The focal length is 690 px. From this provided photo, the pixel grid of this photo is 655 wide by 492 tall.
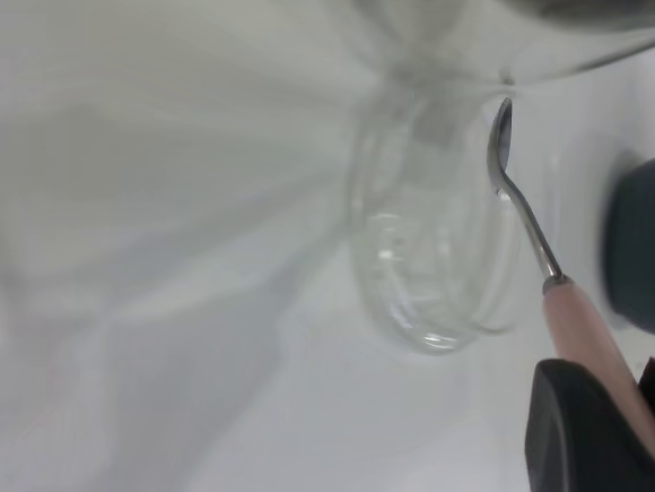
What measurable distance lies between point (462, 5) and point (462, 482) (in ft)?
0.56

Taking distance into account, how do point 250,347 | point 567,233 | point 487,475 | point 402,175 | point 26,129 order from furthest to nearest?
point 567,233
point 487,475
point 402,175
point 250,347
point 26,129

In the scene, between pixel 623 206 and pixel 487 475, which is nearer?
pixel 487 475

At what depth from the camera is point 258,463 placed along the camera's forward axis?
0.18 metres

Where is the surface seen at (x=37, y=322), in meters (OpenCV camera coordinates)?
(-0.055, 0.015, 0.135)

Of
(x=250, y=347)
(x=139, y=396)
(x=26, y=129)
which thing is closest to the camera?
(x=26, y=129)

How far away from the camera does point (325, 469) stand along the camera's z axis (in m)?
0.20

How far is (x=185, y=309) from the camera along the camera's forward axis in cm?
16.1

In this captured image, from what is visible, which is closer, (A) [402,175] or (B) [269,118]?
(B) [269,118]

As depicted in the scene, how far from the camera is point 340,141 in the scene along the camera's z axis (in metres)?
0.20

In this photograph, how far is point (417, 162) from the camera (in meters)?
0.22

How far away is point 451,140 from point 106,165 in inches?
5.11

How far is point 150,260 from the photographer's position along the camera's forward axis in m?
0.15

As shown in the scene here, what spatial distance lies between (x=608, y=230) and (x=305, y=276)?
0.689 ft

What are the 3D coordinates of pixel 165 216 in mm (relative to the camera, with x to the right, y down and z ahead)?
(-36, -7, 155)

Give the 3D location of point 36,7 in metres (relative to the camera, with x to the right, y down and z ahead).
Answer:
(-0.054, -0.044, 0.131)

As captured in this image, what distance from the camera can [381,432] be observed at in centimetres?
21.9

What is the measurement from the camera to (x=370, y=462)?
0.22m

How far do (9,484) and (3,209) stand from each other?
52mm

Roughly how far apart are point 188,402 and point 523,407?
176 mm

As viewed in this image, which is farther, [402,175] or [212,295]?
[402,175]

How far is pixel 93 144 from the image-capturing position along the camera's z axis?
141 millimetres

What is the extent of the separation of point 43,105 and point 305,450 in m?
0.11
